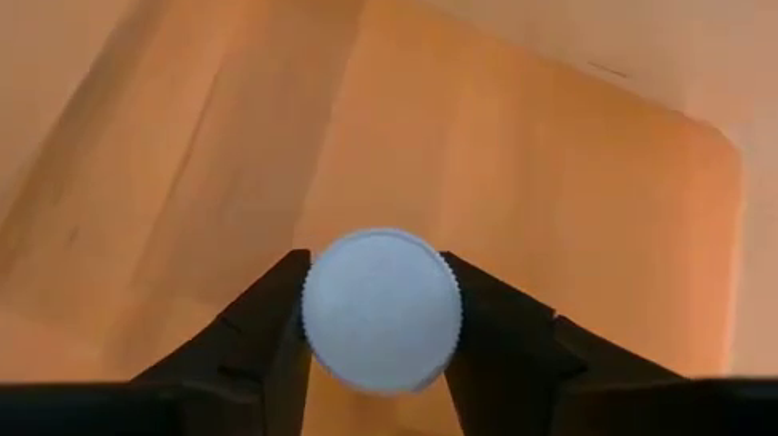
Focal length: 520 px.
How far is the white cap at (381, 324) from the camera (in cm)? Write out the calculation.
True size ≈ 2.8 cm
Opposite edges: (381, 229), (381, 392)
Size in pixels = 392 − 229 = 163 px
Depth = focal length × true size ÷ size in pixels = 520 × 2.8 ÷ 163 = 8.9 cm
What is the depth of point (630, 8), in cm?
17.2
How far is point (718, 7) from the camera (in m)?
0.160
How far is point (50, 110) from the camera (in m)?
0.178
